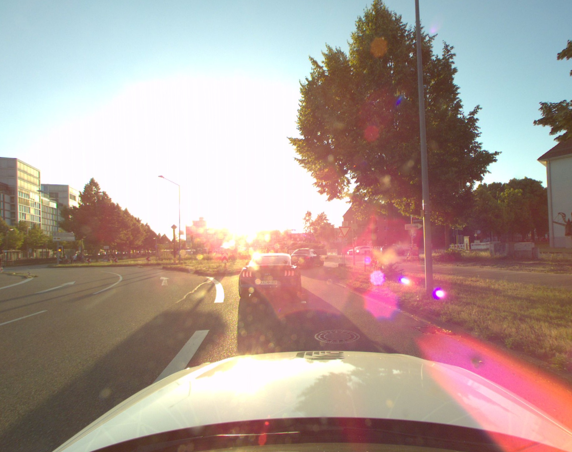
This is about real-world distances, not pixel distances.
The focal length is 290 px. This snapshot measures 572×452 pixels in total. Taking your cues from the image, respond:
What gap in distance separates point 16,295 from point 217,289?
6.98 meters

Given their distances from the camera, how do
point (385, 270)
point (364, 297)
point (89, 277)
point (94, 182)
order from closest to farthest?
1. point (364, 297)
2. point (385, 270)
3. point (89, 277)
4. point (94, 182)

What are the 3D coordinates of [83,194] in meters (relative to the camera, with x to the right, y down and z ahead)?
(-35.28, -5.36, 55.78)

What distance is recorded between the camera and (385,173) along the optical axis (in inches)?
378

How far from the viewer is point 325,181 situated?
474 inches

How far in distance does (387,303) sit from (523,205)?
76383 millimetres

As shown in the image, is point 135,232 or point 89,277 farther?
point 135,232

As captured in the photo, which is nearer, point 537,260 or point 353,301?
point 353,301

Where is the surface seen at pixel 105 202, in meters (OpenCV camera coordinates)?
(-31.79, -3.96, 55.98)

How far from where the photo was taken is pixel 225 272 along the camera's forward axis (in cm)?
1791

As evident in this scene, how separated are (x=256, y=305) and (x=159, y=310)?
241cm

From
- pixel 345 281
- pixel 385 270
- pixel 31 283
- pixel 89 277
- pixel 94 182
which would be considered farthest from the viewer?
pixel 94 182

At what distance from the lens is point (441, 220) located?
22.0m

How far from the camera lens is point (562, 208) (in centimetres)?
3326

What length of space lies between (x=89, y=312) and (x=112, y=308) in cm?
60

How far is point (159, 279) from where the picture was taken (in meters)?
16.2

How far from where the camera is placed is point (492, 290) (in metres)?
7.78

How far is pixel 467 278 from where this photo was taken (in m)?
10.3

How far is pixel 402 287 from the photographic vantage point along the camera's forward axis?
29.2 feet

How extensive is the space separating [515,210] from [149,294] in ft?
255

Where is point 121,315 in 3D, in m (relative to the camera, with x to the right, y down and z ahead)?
(-3.86, 2.12, 7.27)

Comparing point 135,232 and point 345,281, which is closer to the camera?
point 345,281

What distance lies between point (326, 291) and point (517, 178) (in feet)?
282
